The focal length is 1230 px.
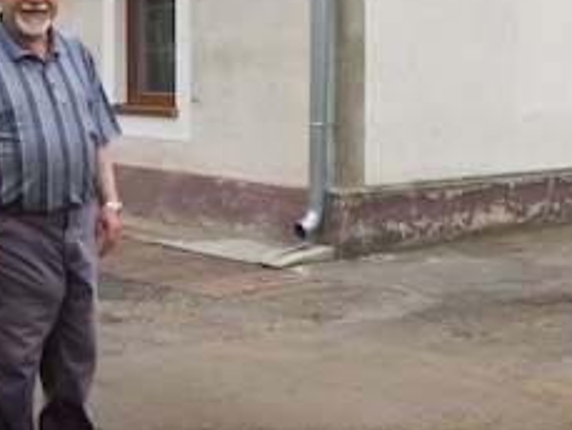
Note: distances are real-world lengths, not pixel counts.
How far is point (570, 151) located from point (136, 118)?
12.1ft

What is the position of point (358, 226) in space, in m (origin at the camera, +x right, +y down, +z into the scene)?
(0.51, 0.08, 8.60)

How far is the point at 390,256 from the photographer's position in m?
8.65

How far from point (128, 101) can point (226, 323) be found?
4.50 m

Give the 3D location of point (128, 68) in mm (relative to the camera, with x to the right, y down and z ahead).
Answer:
(-1393, -1297, 10907)

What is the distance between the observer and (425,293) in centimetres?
745

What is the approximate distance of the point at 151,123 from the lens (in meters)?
10.4

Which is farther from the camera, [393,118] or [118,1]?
[118,1]

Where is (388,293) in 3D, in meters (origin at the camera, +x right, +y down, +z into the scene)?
(0.62, 0.47, 7.47)

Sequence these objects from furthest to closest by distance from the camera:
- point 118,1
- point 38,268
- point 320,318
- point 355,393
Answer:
point 118,1 > point 320,318 > point 355,393 > point 38,268

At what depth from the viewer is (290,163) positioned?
29.5ft

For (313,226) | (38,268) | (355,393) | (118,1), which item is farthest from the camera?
(118,1)

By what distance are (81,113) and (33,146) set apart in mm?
224

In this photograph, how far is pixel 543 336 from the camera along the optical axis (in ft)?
20.5

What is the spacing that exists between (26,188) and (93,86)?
47 centimetres

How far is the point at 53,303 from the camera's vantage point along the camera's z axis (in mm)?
3799

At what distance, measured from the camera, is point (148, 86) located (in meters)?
10.8

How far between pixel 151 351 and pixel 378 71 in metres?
3.33

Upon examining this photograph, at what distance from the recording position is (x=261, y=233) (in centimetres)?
930

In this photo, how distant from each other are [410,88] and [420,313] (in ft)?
7.96

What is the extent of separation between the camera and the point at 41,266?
375 centimetres
